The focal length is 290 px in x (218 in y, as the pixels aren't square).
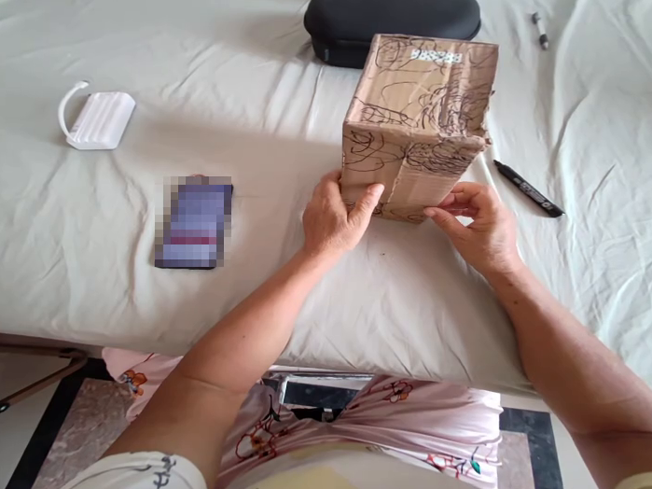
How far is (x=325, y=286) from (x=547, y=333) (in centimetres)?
22.9

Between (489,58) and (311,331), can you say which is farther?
(311,331)

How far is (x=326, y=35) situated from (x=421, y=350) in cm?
63.6

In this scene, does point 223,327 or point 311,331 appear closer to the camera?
point 223,327

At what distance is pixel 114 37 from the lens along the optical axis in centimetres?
56.0

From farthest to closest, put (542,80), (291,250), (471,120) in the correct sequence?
1. (542,80)
2. (291,250)
3. (471,120)

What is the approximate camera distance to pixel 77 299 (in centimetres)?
37.0

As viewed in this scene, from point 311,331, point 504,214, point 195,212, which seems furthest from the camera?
point 195,212

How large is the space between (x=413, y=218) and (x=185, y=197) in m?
0.33

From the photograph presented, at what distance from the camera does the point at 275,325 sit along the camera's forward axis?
1.025 feet

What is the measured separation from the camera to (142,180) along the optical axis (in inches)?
16.86

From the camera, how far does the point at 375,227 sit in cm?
39.6

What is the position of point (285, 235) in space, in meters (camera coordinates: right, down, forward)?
(-0.054, -0.017, 0.391)

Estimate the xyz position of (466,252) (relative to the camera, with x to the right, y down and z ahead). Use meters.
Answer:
(0.151, 0.011, 0.324)

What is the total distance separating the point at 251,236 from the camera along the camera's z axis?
39.5 centimetres

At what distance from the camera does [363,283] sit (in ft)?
1.21

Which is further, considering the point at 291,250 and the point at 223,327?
the point at 291,250

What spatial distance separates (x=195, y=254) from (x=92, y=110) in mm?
382

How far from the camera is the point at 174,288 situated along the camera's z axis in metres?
0.37

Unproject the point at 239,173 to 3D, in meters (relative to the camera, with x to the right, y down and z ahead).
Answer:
(-0.131, -0.141, 0.429)

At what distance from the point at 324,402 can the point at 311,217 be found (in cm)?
71.4

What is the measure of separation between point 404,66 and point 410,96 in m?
0.04

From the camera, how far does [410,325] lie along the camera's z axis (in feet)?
1.15
